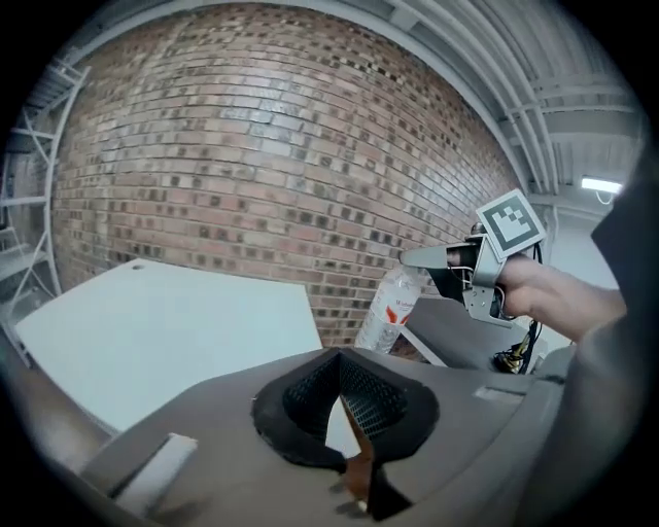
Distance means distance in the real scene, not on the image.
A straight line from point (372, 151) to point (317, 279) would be 0.631 m long.
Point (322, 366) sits 0.085 m from the camera.
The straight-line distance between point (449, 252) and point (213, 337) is 0.459 m.
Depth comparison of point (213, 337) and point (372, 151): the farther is point (372, 151).
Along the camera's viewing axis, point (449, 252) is 0.171 m out.
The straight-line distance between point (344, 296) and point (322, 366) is 0.687 m.
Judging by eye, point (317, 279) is 0.696 m from the camera.
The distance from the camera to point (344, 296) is 0.762 m.
